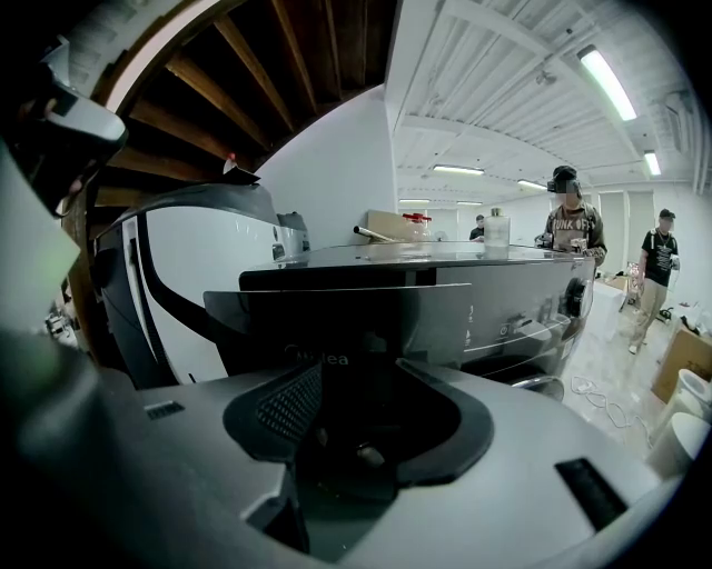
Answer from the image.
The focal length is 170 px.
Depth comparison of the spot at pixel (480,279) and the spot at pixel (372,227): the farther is the spot at pixel (372,227).
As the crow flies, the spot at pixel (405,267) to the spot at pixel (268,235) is 0.47 meters.
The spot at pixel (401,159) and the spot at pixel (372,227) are 2.89 meters apart.
